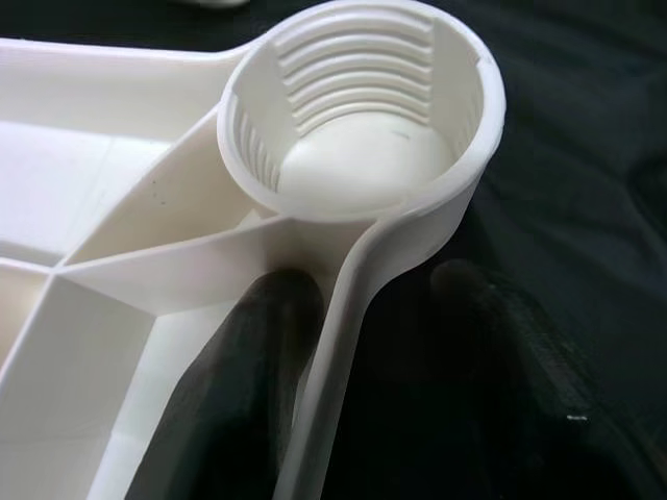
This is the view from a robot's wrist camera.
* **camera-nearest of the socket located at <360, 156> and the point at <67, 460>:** the point at <67, 460>
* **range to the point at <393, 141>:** 12 cm
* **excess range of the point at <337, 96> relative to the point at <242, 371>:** 6 cm
